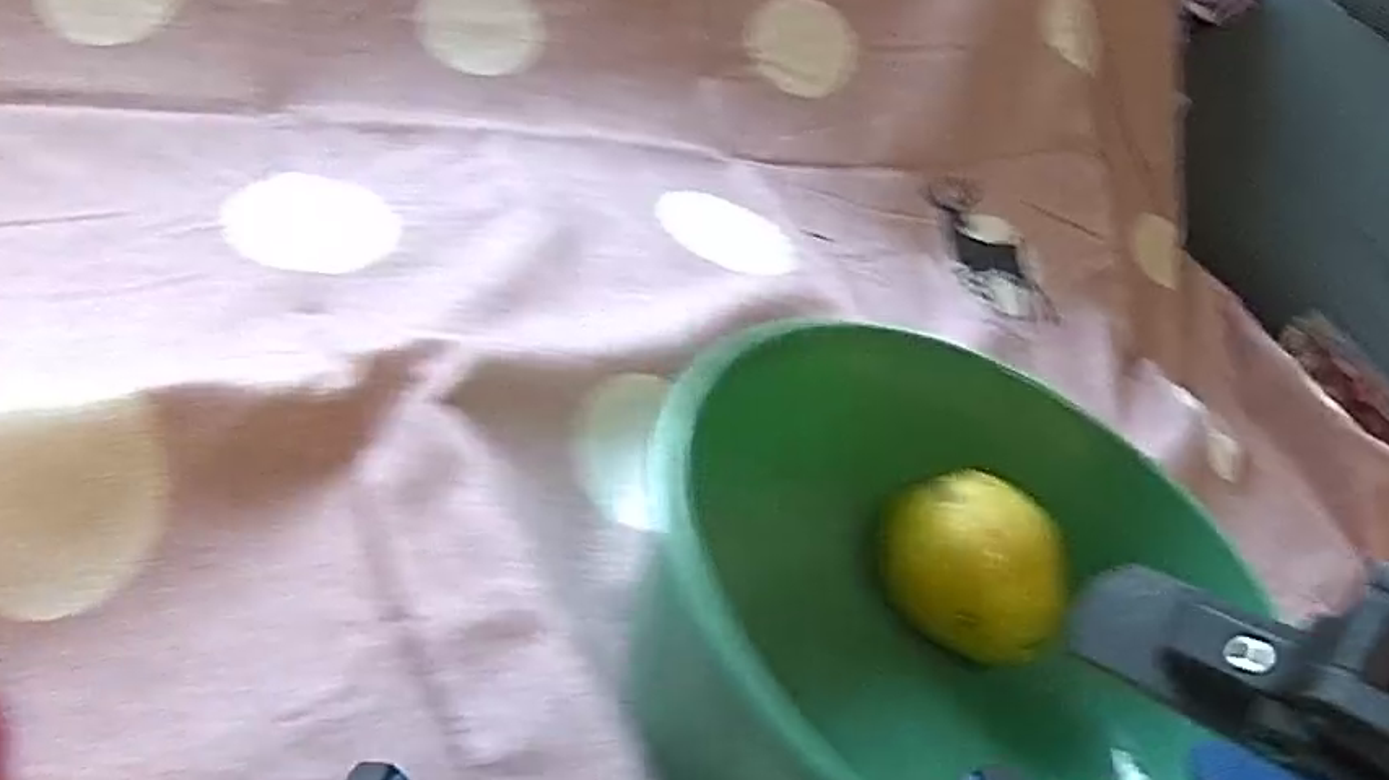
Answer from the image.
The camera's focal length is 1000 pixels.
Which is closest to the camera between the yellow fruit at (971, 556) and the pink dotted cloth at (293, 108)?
The yellow fruit.
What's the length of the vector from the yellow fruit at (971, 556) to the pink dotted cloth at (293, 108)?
354 millimetres.
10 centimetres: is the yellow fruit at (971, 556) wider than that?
No.
